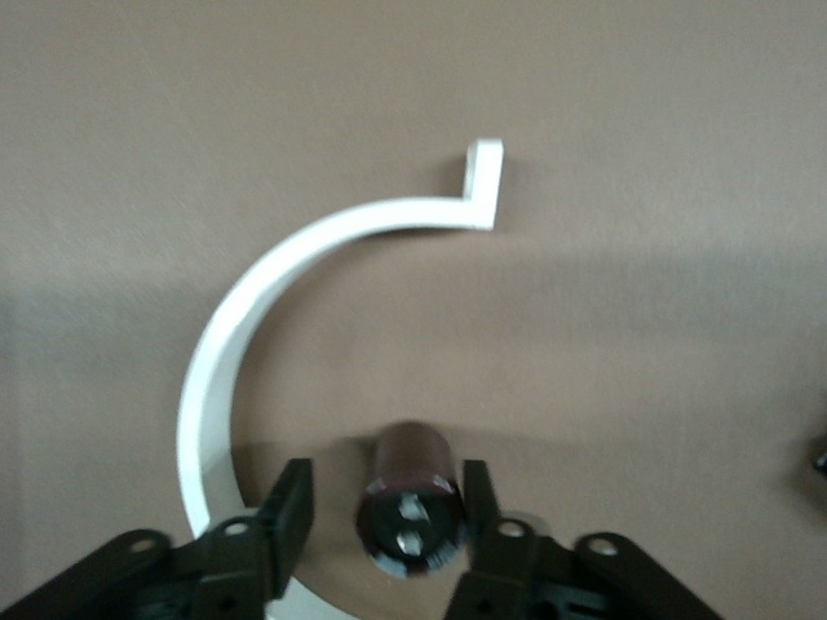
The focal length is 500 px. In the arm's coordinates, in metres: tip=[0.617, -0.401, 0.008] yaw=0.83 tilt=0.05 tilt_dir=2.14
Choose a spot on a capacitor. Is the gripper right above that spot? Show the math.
Capacitor: pixel (411, 496)
Spot straight below the gripper: (386, 504)
Error right in the image ≈ 0.009 m
Error up in the image ≈ 0.017 m
Image right, in the arm's axes = (cos(yaw), sin(yaw)) = (cos(0.83), sin(0.83)) = (0.675, 0.738)
Image up, in the arm's axes = (-sin(yaw), cos(yaw)) = (-0.738, 0.675)
Move = error right × image right + error up × image up = 0.009 × (0.675, 0.738) + 0.017 × (-0.738, 0.675) = (-0.006, 0.018) m
Goal = tip + move = (0.617, -0.401) + (-0.006, 0.018) = (0.611, -0.383) m
Distance to move = √((-0.006)² + 0.018²) = 0.019 m
Lined up (within 0.02 m)? 0.019 < 0.02, so yes
